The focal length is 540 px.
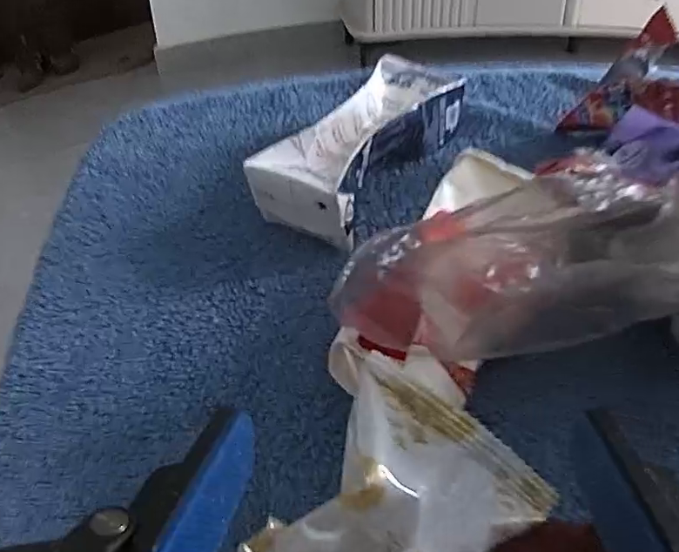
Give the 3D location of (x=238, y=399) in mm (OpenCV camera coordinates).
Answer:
(-37, 44, 186)

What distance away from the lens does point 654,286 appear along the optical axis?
0.144 meters

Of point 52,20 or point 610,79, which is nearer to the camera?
point 610,79

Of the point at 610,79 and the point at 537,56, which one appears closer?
the point at 610,79

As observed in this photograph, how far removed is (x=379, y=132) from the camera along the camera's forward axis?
0.778 feet

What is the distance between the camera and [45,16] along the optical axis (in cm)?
184.9

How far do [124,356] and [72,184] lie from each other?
0.145 m

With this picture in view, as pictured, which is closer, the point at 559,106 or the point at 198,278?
the point at 198,278

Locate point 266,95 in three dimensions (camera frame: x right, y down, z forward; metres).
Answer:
(-0.051, -0.120, 0.343)

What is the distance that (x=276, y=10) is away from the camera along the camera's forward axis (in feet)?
4.900

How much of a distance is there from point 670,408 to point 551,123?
0.200 m

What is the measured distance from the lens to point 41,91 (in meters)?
1.665

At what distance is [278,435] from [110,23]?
2.282 meters

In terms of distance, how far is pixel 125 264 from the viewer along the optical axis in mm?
239

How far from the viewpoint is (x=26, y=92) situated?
1.693 meters

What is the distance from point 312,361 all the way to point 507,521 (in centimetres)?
9.3

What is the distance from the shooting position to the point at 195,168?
28.9 cm

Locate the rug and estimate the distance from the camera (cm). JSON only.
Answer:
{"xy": [160, 295], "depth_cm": 22.4}
